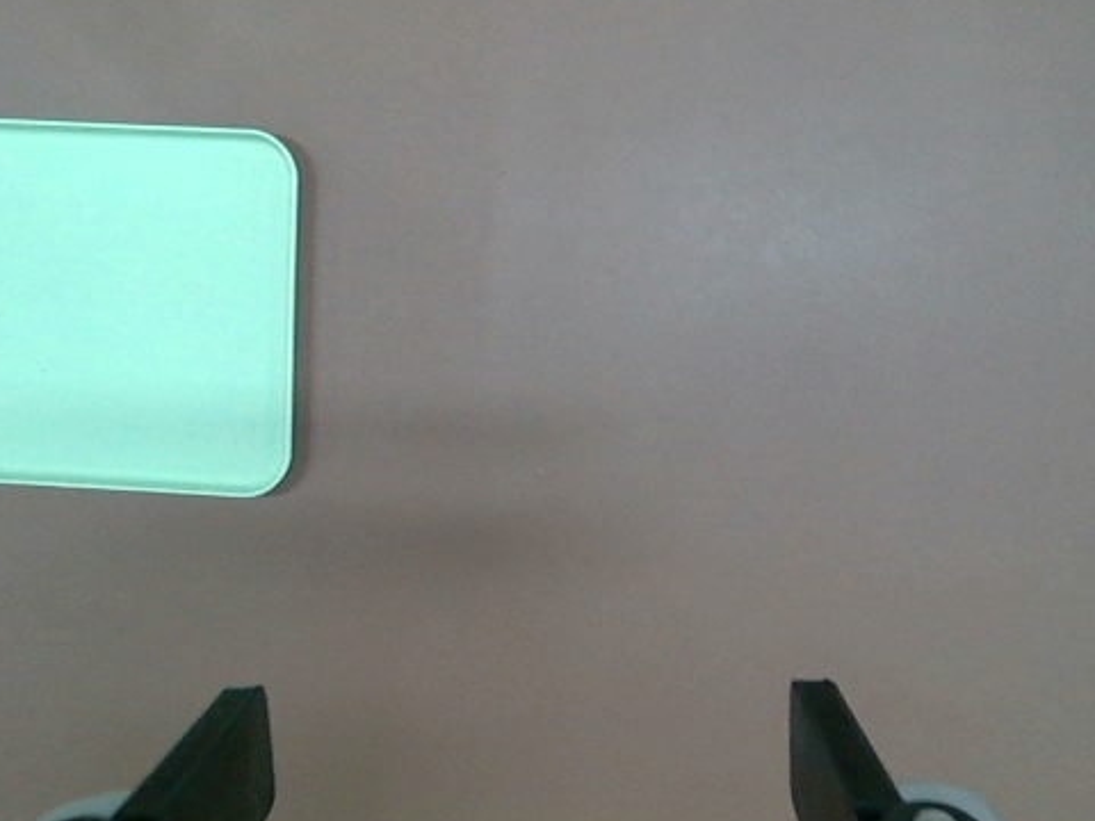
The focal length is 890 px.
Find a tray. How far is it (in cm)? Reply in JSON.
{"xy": [74, 290], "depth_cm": 64.2}
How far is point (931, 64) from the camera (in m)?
0.612
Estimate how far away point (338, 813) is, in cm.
67.5
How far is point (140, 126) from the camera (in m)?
0.631
